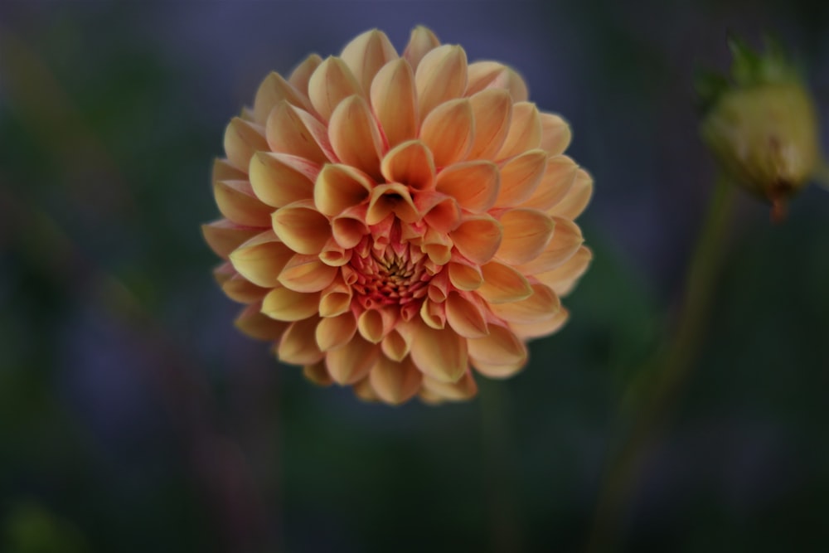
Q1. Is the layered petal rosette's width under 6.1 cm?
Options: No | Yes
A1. No

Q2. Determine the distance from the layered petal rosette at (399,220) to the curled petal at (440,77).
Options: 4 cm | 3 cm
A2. 4 cm

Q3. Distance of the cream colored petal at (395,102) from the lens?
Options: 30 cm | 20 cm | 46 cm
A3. 30 cm

